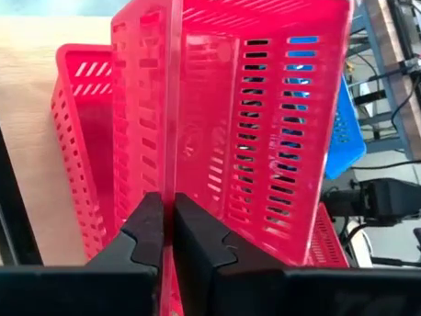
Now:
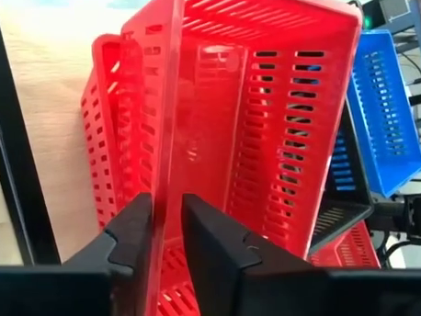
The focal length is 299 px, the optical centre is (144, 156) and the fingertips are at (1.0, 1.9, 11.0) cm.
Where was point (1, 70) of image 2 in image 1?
out of view
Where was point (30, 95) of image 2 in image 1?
[4, 97]
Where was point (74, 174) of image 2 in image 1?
[48, 169]
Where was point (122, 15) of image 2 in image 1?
[88, 23]
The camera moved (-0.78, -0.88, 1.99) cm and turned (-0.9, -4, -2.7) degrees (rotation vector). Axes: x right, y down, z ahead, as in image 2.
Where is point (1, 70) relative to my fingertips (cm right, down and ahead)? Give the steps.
In image 1: out of view, so can't triangulate
Estimated depth ≈ 13.6 cm
Right of the camera = (x - centre x) * depth / focal length = (1 - 144) * 13.6 / 299 = -6.5 cm
Down from the camera = (y - centre y) * depth / focal length = (70 - 156) * 13.6 / 299 = -3.9 cm
Offset = (right, down, depth) - fingertips = (-6.5, -3.9, 13.6) - (1.0, 1.9, 11.0) = (-7.5, -5.8, 2.6) cm
Between the fingers? no
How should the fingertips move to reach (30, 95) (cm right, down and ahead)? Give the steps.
In image 1: (4, 97)
Lens distortion: small
With the camera's turn undone = (4, 97) rotated by (0.9, 4, 2.7) degrees = (31, 88)
Shift in y = 88 - 95 = -7 px, too small to triangulate
Estimated depth ≈ 17.1 cm
Right of the camera = (x - centre x) * depth / focal length = (30 - 144) * 17.1 / 299 = -6.5 cm
Down from the camera = (y - centre y) * depth / focal length = (95 - 156) * 17.1 / 299 = -3.5 cm
Offset = (right, down, depth) - fingertips = (-6.5, -3.5, 17.1) - (1.0, 1.9, 11.0) = (-7.5, -5.4, 6.1) cm
Between the fingers? no
